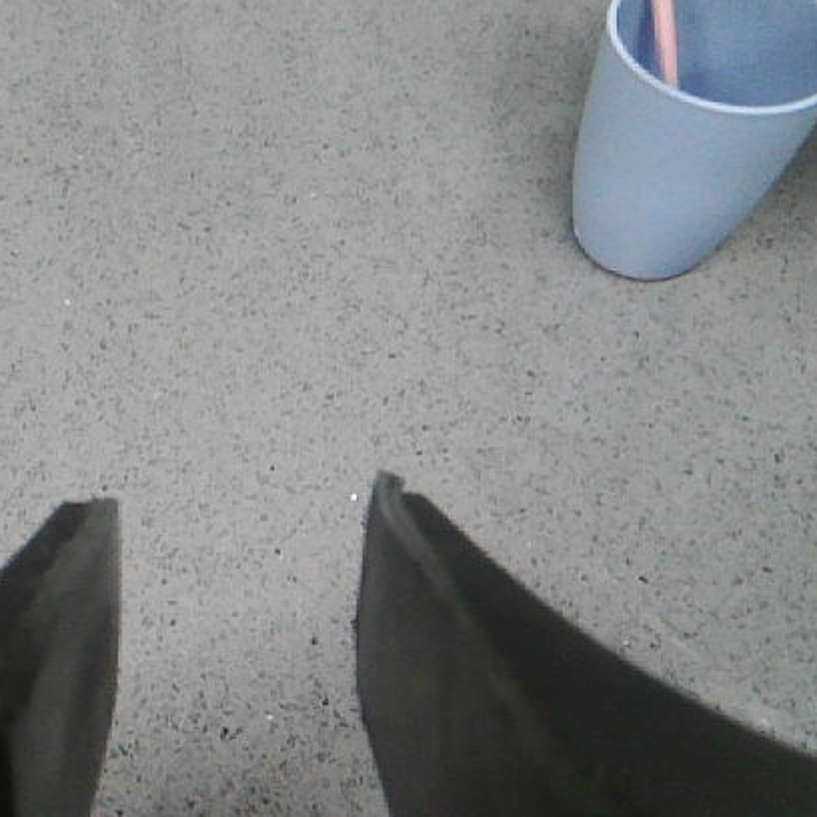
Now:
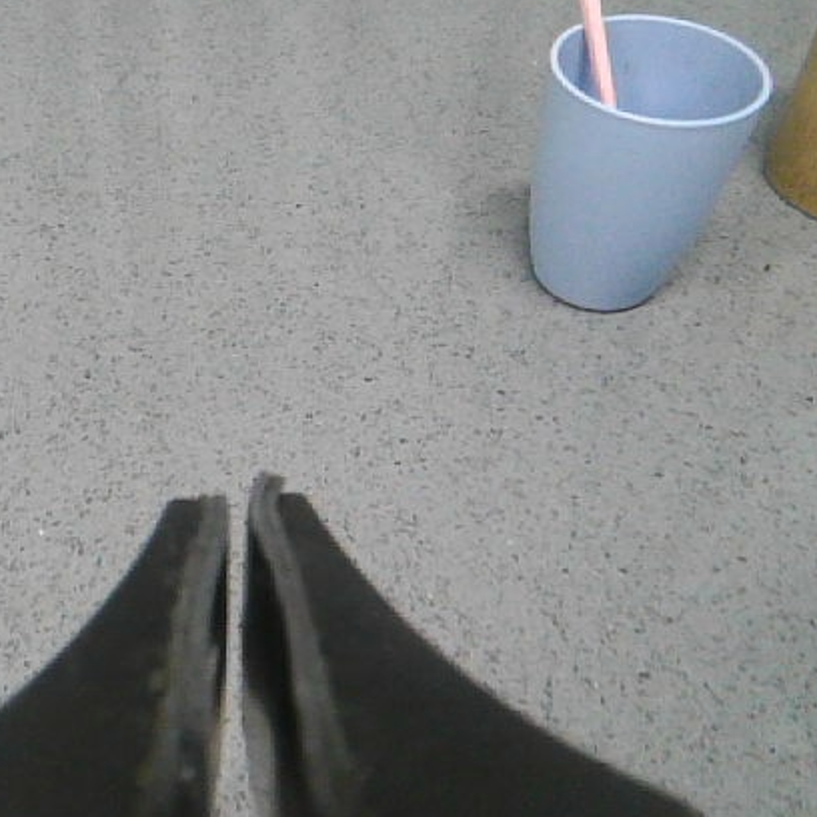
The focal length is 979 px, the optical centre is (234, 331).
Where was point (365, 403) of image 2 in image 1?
[388, 384]
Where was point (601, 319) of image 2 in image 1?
[642, 288]
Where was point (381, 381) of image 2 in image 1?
[406, 358]
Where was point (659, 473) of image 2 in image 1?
[689, 470]
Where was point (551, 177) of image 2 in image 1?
[600, 148]
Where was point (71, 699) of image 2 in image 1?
on the gripper
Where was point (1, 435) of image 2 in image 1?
[16, 412]
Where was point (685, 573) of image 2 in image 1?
[707, 583]
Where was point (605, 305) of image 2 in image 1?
[648, 274]
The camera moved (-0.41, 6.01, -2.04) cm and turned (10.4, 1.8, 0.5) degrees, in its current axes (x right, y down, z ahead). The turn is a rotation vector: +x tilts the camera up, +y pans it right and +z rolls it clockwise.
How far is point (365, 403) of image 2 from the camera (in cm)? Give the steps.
Same point in image 1: (388, 384)
Lens distortion: small
Corrected for the turn = (388, 384) rotated by (-10.4, -1.8, -0.5) degrees = (361, 564)
Parallax in y = 564 - 403 = 161 px
Pixels from centre = 564 - 331 = 233 px
Depth = (focal length * move down - pixels from centre * move ahead) / parallax = (979 * 6.01 - 233 * (-2.04)) / 161 = (5883.79 - (-475.32)) / 161 = 6359.11 / 161 = 39.5 cm
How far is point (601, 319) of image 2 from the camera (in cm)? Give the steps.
Same point in image 1: (642, 288)
Lens distortion: small
Corrected for the turn = (642, 288) rotated by (-10.4, -1.8, -0.5) degrees = (610, 463)
Parallax in y = 463 - 319 = 144 px
Pixels from centre = 463 - 331 = 132 px
Depth = (focal length * move down - pixels from centre * move ahead) / parallax = (979 * 6.01 - 132 * (-2.04)) / 144 = (5883.79 - (-269.28)) / 144 = 6153.07 / 144 = 42.7 cm
